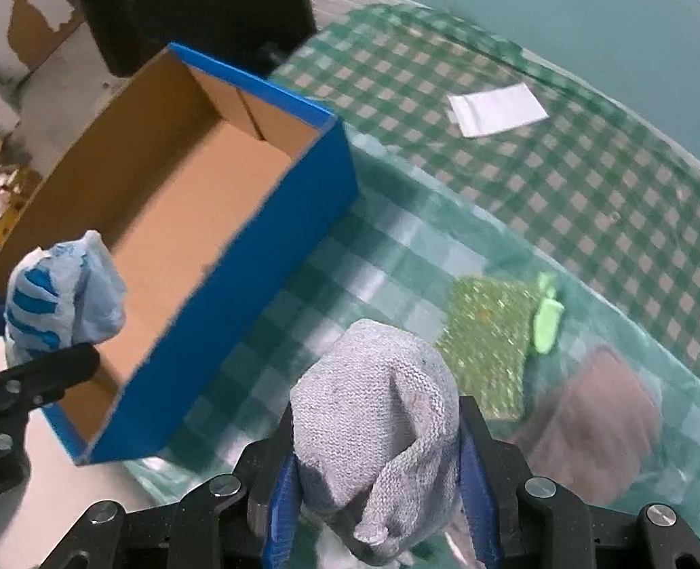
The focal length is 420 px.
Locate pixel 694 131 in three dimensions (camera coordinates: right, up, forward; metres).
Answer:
(0.675, 0.319, 0.581)

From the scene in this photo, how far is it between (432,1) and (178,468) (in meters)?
1.027

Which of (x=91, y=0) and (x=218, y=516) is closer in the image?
(x=218, y=516)

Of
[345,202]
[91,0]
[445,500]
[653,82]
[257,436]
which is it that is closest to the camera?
[445,500]

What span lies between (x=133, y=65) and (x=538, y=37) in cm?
107.7

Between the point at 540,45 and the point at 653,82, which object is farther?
the point at 540,45

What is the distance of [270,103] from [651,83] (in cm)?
73.7

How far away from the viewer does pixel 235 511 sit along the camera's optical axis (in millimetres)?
72

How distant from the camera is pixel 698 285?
0.603 meters

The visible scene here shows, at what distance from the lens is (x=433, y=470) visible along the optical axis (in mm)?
99

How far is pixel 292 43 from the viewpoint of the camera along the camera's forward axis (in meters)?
1.171

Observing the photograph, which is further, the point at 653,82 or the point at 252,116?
the point at 653,82

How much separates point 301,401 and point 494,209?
0.658 m

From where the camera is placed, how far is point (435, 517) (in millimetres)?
105

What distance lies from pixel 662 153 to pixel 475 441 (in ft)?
2.949

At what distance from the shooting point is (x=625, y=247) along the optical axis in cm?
65.5

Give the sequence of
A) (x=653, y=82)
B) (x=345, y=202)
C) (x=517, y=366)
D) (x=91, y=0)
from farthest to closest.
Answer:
(x=91, y=0) → (x=653, y=82) → (x=345, y=202) → (x=517, y=366)

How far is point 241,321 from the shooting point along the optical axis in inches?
12.91

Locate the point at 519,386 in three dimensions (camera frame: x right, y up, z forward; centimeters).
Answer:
(12.1, -7.2, 27.5)

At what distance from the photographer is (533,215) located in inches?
27.09

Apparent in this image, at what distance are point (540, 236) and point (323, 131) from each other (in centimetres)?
54.1

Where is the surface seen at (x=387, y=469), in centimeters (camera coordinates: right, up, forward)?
(0.9, -4.5, 9.4)

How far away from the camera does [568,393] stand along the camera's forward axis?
10.64 inches
